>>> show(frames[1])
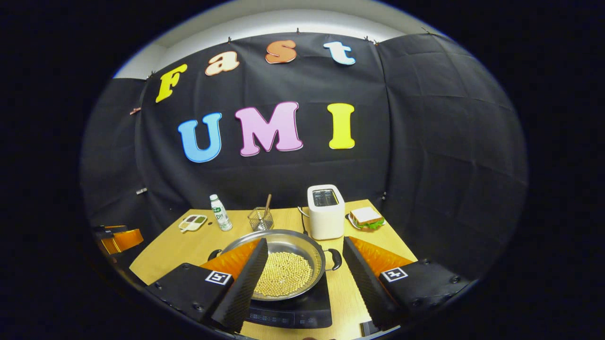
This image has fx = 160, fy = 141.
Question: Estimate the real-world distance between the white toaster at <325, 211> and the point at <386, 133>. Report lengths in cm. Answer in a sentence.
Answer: The distance is about 85.9 cm.

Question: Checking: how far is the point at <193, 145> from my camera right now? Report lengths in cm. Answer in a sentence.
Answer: I'd say 80.2 cm.

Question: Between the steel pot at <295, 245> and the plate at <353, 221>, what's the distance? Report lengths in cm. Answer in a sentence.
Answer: That's roughly 30.8 cm.

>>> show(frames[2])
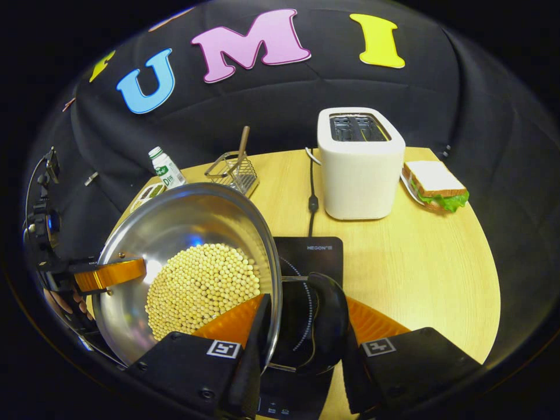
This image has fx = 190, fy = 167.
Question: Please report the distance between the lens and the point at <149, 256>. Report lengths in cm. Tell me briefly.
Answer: Around 22.7 cm.

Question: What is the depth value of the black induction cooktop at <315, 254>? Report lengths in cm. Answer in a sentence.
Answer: It's 24.7 cm away.

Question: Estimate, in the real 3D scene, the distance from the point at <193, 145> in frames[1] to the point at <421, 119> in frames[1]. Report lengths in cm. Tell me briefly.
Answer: Roughly 146.7 cm.

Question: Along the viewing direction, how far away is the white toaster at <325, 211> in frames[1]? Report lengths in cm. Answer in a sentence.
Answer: It's 49.1 cm away.

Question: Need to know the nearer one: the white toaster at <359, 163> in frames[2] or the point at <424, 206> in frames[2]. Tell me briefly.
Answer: Should be the white toaster at <359, 163> in frames[2].

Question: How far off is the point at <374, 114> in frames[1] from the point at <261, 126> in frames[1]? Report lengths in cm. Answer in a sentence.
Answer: It's about 77.1 cm.

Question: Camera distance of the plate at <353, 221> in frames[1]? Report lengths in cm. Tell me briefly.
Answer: Depth: 61.0 cm.

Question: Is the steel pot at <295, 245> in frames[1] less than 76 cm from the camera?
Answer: yes

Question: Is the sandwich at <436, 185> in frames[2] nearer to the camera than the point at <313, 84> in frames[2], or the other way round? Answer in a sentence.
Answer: The sandwich at <436, 185> in frames[2] sits closer.

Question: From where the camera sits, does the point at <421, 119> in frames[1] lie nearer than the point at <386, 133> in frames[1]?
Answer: yes

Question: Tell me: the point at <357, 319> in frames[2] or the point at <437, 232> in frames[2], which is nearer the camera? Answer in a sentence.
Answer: The point at <357, 319> in frames[2] sits closer.

